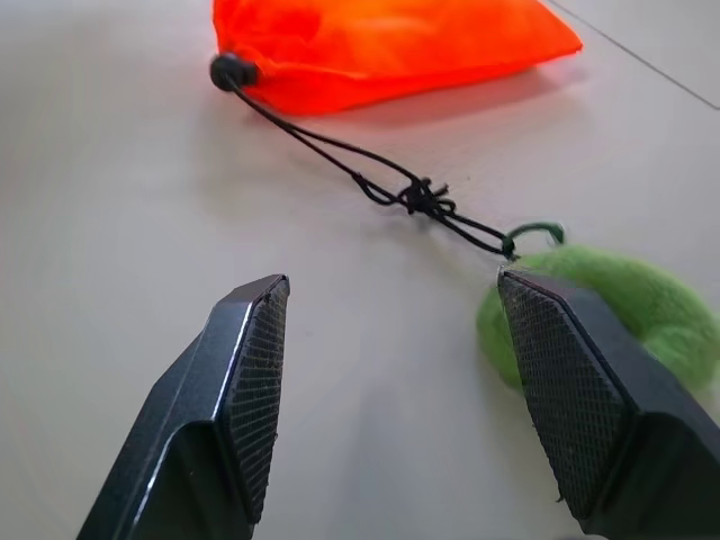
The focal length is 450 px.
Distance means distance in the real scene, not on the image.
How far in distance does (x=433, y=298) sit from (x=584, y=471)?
0.107 m

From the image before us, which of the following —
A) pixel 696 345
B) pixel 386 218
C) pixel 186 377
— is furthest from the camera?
pixel 386 218

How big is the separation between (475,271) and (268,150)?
0.385 feet

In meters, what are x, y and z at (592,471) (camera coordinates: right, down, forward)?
(0.035, 0.030, 0.064)

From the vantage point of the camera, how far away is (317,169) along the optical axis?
0.212 metres

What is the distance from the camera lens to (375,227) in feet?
0.628

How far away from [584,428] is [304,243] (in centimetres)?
13.6

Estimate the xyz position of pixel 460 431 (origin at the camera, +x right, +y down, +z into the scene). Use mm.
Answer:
(34, 52, 141)

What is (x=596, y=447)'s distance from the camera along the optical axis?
6.3cm

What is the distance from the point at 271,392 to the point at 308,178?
5.64 inches

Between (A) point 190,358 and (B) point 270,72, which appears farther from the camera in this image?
(B) point 270,72

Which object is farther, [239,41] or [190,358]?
[239,41]

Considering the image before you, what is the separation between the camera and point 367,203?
0.199 m

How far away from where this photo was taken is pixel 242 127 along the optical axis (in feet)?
0.760

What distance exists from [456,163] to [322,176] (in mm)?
66

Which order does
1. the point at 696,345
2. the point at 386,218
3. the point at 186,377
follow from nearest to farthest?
the point at 186,377 < the point at 696,345 < the point at 386,218

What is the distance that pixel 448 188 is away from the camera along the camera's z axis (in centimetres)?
20.6

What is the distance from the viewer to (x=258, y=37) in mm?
227

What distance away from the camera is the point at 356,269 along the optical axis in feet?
0.584

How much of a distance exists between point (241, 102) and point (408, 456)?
202mm

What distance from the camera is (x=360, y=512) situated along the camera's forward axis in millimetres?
120

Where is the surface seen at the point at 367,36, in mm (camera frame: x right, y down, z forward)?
(7, -122, 232)

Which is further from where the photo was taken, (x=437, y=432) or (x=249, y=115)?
(x=249, y=115)
